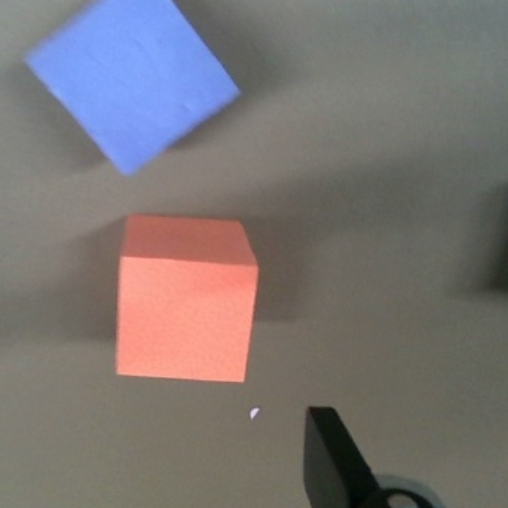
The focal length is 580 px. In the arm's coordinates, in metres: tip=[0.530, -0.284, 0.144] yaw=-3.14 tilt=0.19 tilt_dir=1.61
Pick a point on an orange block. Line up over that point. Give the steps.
Orange block: at (186, 297)
Spot straight below the gripper: (147, 302)
Gap right in the image ≈ 0.017 m
Gap up in the image ≈ 0.001 m
Image right, in the arm's axes = (cos(yaw), sin(yaw)) = (cos(-3.14), sin(-3.14)) = (-1.000, -0.002)
Image up, in the arm's axes = (-sin(yaw), cos(yaw)) = (0.002, -1.000)
Move = gap right × image right + gap up × image up = 0.017 × (-1.000, -0.002) + 0.001 × (0.002, -1.000) = (-0.017, -0.001) m
New position = tip + move = (0.530, -0.284) + (-0.017, -0.001) = (0.513, -0.285) m
Length of the move = √((-0.017)² + (-0.001)²) = 0.017 m
Lined up before the move (within 0.02 m)? 0.017 < 0.02, so yes
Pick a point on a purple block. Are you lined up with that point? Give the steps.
Purple block: at (134, 67)
Spot straight below the gripper: (147, 302)
Gap right in the image ≈ -0.002 m
Gap up in the image ≈ 0.099 m
Image right, in the arm's axes = (cos(yaw), sin(yaw)) = (cos(-3.14), sin(-3.14)) = (-1.000, -0.002)
Image up, in the arm's axes = (-sin(yaw), cos(yaw)) = (0.002, -1.000)
Move = gap right × image right + gap up × image up = -0.002 × (-1.000, -0.002) + 0.099 × (0.002, -1.000) = (0.002, -0.099) m
New position = tip + move = (0.530, -0.284) + (0.002, -0.099) = (0.532, -0.383) m
Length of the move = √(0.002² + (-0.099)²) = 0.099 m
Lined up (within 0.02 m)? 0.099 ≥ 0.02, so no
